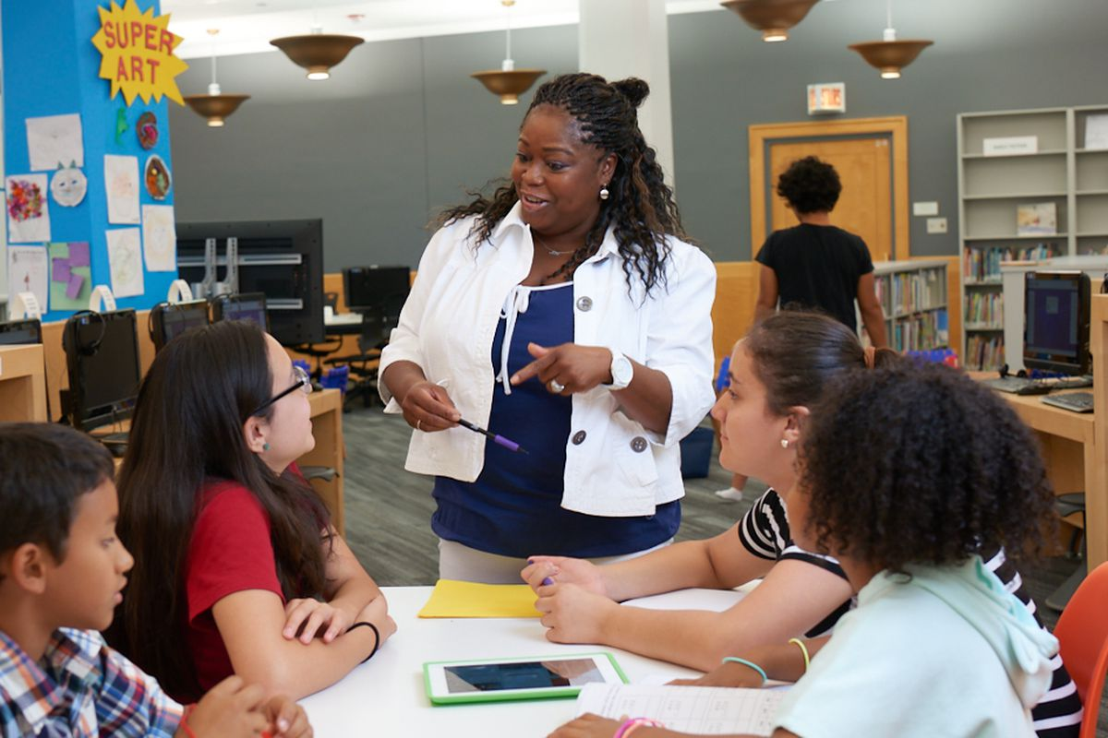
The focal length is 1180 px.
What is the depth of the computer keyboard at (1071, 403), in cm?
404.3
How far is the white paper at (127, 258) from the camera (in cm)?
514.1
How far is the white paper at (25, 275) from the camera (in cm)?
515.6
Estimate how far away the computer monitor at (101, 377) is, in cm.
363.7
